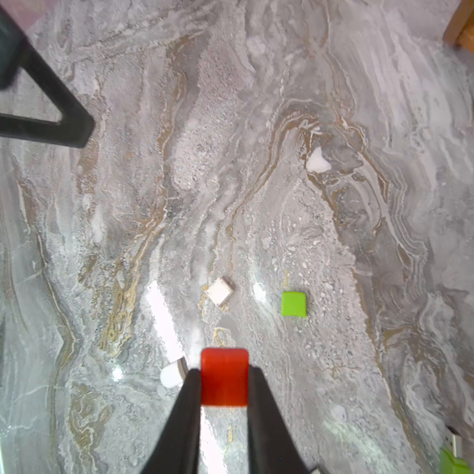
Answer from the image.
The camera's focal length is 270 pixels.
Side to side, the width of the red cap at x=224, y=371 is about 1.6cm.
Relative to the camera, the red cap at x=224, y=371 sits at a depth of 9.0cm.
